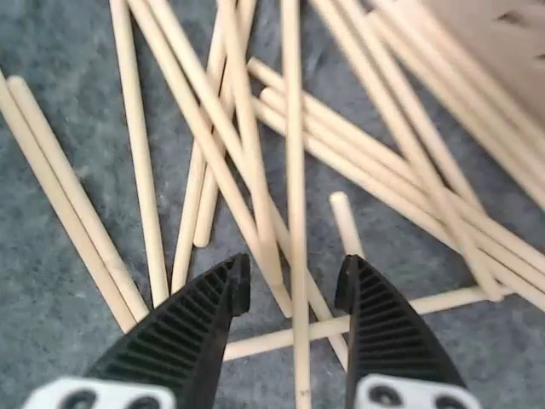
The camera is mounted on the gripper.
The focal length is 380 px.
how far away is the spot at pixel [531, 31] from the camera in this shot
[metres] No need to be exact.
Depth: 0.10 m.
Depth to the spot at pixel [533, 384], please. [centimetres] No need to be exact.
Approximately 16 cm.
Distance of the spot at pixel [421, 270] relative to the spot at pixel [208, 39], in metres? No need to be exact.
Roughly 0.12 m.
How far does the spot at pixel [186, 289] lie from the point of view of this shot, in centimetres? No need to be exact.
About 11 cm from the camera.
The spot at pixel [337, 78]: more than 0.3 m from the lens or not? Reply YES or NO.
NO
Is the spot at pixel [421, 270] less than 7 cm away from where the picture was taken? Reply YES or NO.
NO
